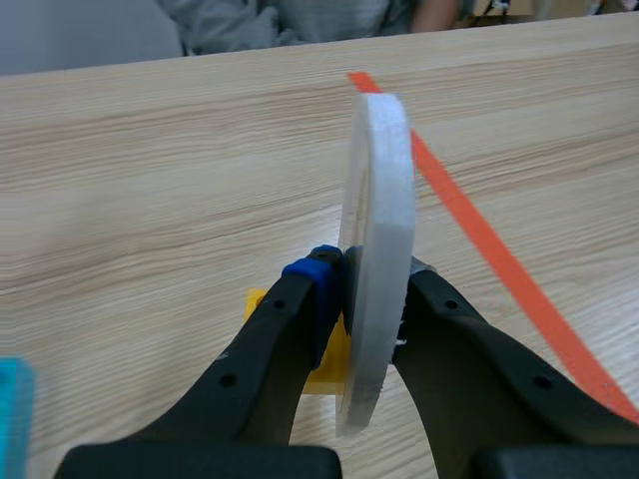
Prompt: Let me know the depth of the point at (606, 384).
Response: Approx. 20.1 cm

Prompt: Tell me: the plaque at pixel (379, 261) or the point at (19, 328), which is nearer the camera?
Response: The plaque at pixel (379, 261)

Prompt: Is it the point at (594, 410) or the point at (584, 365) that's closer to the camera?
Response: The point at (594, 410)

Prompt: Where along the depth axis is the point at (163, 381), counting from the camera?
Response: Approx. 18.4 cm

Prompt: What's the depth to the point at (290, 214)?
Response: Approx. 25.3 cm

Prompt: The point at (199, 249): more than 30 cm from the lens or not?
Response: No

